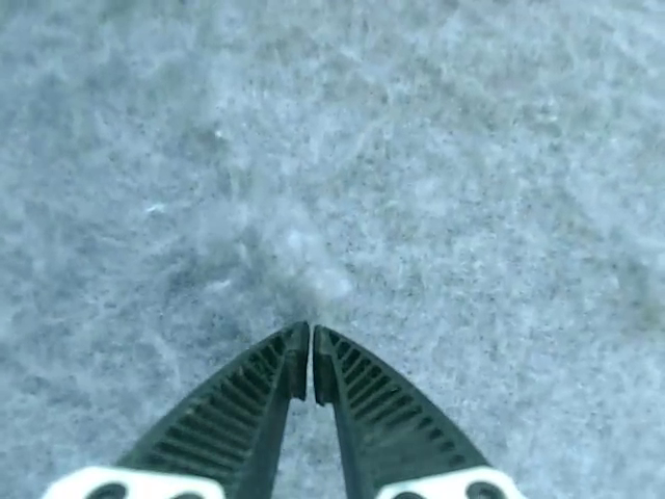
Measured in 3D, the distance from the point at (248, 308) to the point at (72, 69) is 9.1 cm.
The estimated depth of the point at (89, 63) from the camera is 14.3 cm.
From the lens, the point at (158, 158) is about 13.9 cm away.
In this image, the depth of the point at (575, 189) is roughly 14.2 cm.
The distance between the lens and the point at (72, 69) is 14.3 cm.
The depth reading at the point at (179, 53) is 14.4 cm.
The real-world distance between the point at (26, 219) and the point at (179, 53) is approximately 6.6 cm.
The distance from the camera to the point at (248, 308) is 13.4 cm.
